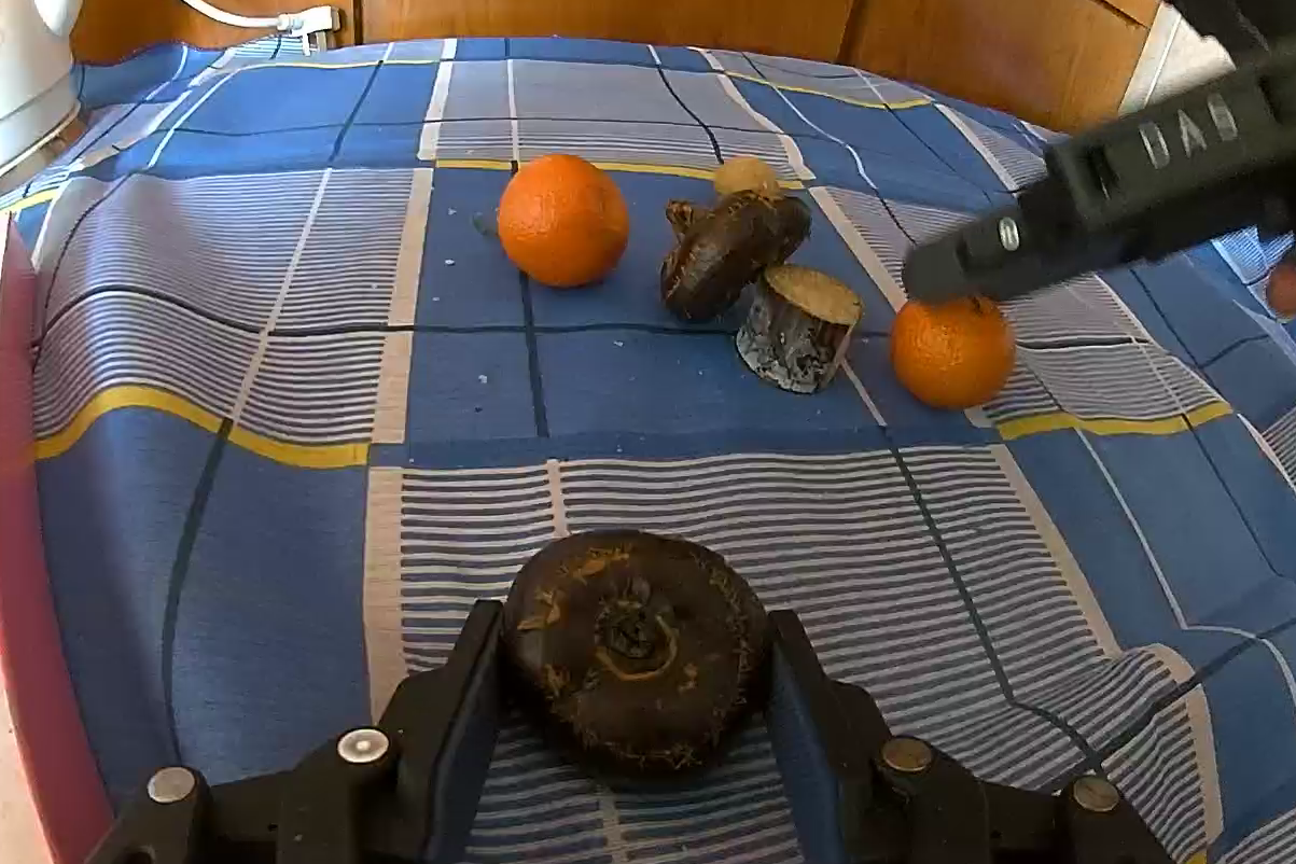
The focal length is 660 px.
> From this photo, how wide is the dark round wrinkled fruit at pixel (635, 643)? A rough figure will do.
4 centimeters
> Taking depth into account, what's the distance between the dark round wrinkled fruit at pixel (635, 643) and the blue checked cloth at pixel (311, 420)? A rough figure will do.
10 centimeters
